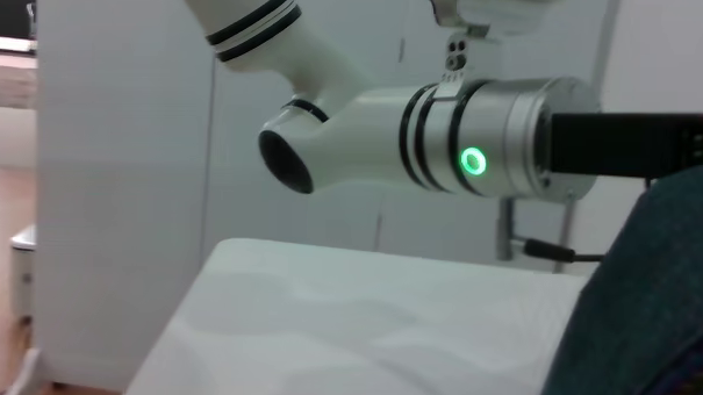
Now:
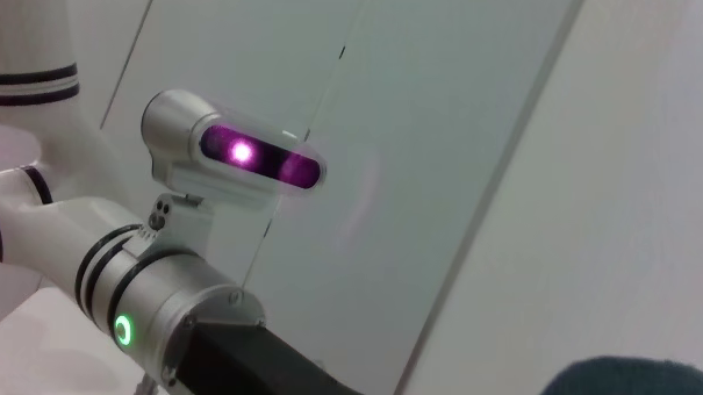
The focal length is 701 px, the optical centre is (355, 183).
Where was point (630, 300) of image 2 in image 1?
out of view
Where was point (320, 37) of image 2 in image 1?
out of view
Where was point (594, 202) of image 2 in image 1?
out of view
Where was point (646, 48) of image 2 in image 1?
out of view
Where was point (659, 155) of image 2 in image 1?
out of view
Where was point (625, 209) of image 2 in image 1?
out of view
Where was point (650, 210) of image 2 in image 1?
out of view
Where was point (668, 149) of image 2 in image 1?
out of view
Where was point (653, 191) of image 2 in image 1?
out of view
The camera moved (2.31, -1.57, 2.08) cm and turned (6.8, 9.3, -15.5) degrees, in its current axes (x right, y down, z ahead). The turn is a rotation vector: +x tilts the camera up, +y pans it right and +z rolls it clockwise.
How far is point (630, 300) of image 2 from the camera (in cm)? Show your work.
In image 1: out of view, so can't triangulate
Estimated depth ≈ 66.0 cm
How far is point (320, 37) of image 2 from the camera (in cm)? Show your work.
In image 1: out of view, so can't triangulate
Estimated depth ≈ 96.2 cm
